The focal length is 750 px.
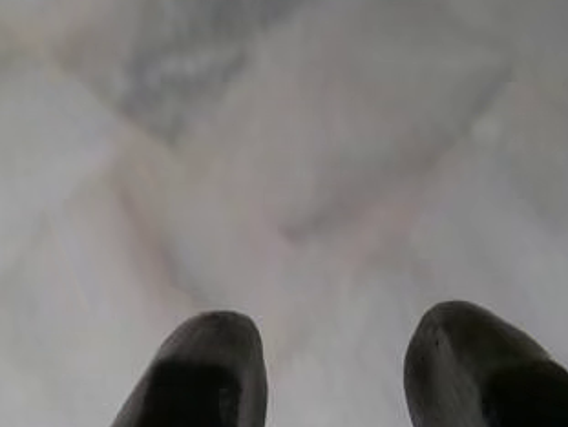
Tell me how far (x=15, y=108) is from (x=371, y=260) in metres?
0.42

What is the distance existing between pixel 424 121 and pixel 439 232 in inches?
3.94

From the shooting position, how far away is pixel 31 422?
29.49 inches

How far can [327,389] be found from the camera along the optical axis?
666mm

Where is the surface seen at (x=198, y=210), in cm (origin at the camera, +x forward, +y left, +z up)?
(71.8, 8.2, 0.2)

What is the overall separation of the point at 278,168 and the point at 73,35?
11.00 inches

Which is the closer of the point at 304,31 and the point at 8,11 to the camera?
the point at 304,31

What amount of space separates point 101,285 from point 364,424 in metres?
0.29

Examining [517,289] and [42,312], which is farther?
[42,312]

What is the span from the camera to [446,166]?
665mm

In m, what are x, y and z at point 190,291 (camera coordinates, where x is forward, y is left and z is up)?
(0.710, 0.089, -0.074)

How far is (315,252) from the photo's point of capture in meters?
0.68

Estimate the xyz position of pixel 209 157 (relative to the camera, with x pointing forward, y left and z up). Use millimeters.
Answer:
(722, 71, 52)

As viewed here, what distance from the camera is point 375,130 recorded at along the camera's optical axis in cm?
68.3

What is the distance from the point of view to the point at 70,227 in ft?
2.51

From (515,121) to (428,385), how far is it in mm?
603

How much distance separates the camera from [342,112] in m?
0.69

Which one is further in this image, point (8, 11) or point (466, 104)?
point (8, 11)

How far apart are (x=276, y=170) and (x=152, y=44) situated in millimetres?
191

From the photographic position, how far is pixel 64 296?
0.76 metres

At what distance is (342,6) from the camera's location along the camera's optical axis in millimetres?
707
